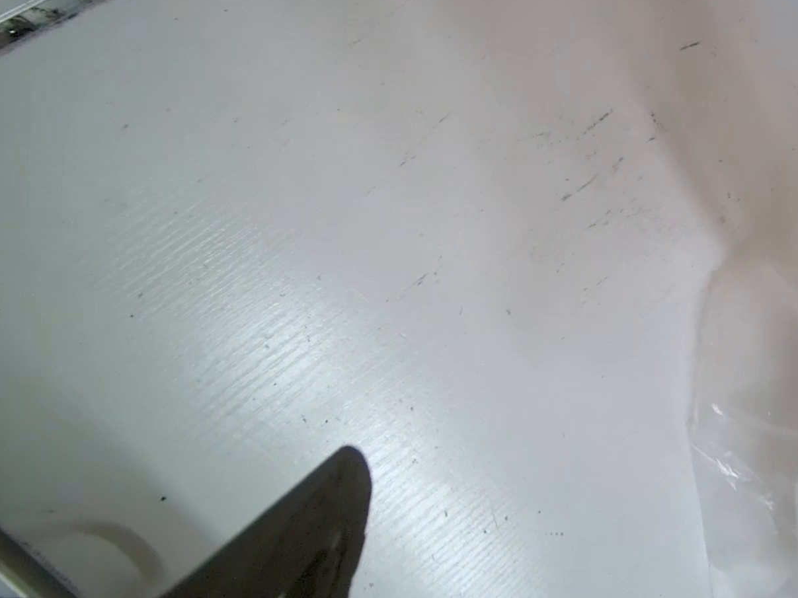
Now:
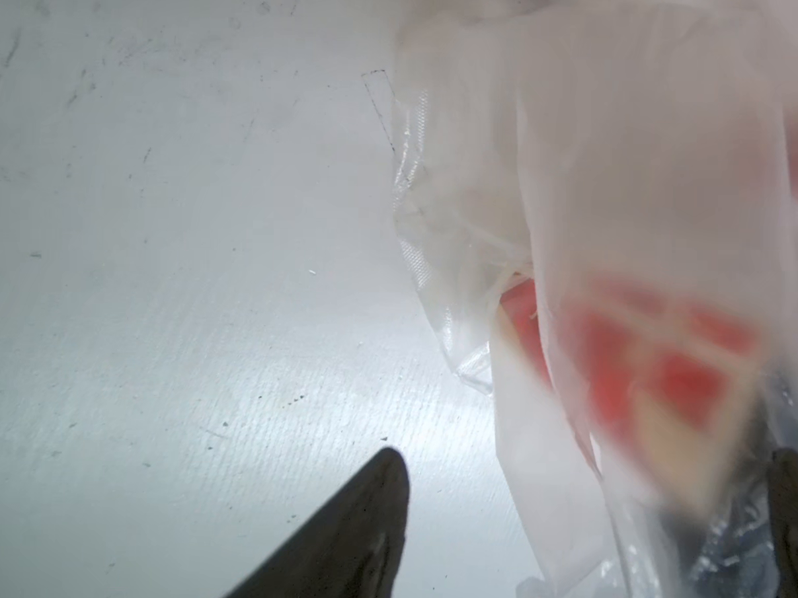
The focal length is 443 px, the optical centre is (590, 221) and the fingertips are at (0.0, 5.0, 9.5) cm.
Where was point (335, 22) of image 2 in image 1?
[756, 249]
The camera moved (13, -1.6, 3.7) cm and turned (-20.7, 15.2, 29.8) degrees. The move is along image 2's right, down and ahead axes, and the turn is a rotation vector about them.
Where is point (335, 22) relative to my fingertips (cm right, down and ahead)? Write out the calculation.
Same point in image 1: (756, 249)
Lens distortion: small
Without the rotation = (756, 249) rotated by (20.7, -15.2, -29.8) degrees = (592, 35)
Shift in x = 592 - 335 = 257 px
Pixels from centre = 592 - 590 = 2 px
Depth = (focal length * move right - pixels from centre * move ahead) / shift = (443 * 13 - 2 * 3.7) / 257 = (5759 - 7.4) / 257 = 5751.6 / 257 = 22.4 cm
Right of the camera: about -12.9 cm
Down from the camera: about -9.5 cm
Offset = (right, down, depth) - fingertips = (-12.9, -9.5, 22.4) - (0.0, 5.0, 9.5) = (-12.9, -14.5, 12.9) cm
Would the fingertips close on that exact spot? no
